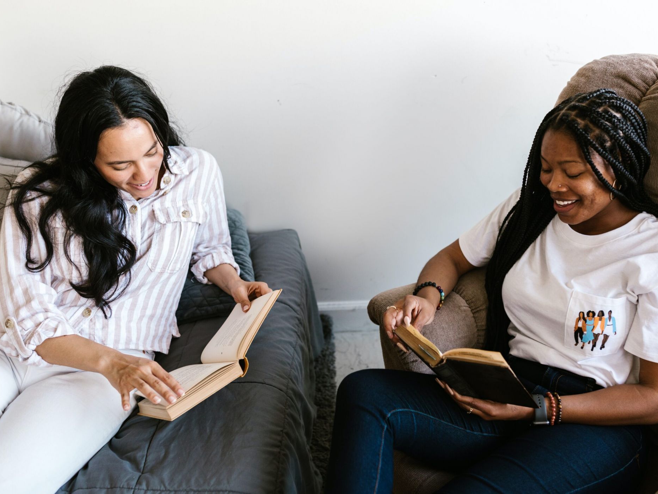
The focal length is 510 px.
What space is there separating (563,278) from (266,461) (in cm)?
73

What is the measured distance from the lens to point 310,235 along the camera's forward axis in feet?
6.34

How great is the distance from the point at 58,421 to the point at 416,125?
1.28m

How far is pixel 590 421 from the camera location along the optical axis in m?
0.99

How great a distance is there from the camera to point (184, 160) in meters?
1.35

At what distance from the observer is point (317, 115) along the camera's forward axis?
65.3 inches

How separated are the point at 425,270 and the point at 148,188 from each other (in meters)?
0.71

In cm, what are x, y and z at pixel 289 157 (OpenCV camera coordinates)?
(-13, -30, 174)

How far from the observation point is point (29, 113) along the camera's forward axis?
4.95ft

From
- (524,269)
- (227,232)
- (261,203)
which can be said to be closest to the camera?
(524,269)

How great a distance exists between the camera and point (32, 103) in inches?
63.8

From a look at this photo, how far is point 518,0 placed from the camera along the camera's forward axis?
1479 millimetres

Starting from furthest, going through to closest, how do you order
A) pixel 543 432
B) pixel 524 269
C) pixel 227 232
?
1. pixel 227 232
2. pixel 524 269
3. pixel 543 432

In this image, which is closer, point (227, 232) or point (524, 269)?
point (524, 269)

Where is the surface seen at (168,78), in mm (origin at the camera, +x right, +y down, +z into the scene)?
(-494, -517, 1587)

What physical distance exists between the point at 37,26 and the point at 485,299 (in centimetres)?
148

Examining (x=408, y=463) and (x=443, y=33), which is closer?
(x=408, y=463)

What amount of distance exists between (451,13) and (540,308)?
35.8 inches

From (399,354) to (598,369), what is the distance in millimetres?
431

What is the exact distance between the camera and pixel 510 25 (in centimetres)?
151

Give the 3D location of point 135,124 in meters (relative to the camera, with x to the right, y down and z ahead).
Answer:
(-0.41, -0.26, 1.11)

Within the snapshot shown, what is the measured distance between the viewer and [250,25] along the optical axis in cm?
152
